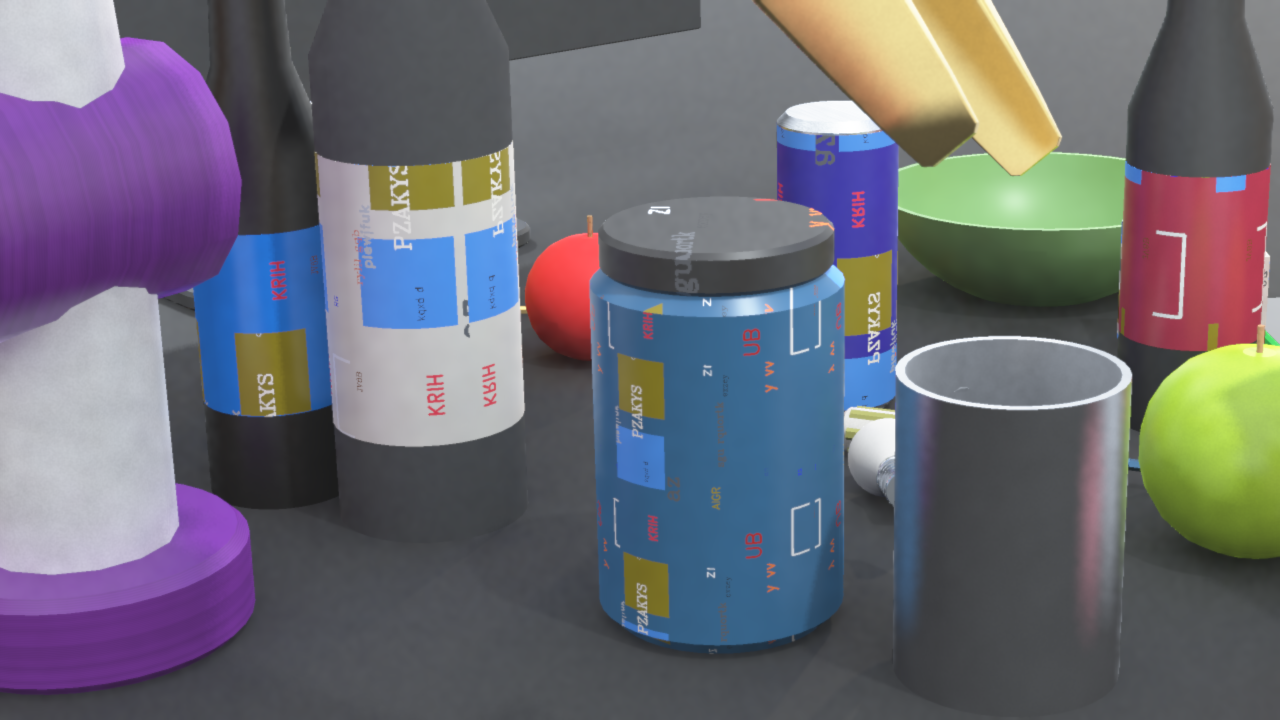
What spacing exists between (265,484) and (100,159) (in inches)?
8.60

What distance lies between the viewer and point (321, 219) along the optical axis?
86.8 cm

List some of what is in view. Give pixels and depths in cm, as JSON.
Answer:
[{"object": "jar", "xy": [719, 422], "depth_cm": 74.9}]

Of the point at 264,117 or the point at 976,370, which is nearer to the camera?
the point at 976,370

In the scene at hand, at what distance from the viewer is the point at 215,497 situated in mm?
838

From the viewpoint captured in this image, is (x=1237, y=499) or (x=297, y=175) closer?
(x=1237, y=499)

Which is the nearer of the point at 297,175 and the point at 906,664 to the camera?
the point at 906,664

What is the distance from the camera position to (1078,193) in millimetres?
1252

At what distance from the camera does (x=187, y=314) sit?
118.9cm

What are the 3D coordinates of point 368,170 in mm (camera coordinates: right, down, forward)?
(-101, -70, 840)

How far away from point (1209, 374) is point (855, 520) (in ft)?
0.496

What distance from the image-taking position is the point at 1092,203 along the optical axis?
4.090ft

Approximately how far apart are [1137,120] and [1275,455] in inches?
7.76

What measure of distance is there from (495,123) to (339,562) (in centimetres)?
17.7

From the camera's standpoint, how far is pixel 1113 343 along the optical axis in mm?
1102

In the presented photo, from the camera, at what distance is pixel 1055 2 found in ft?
6.811

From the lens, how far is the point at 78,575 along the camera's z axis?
2.530ft

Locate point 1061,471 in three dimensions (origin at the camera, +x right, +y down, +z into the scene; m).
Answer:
(0.131, 0.035, 0.706)
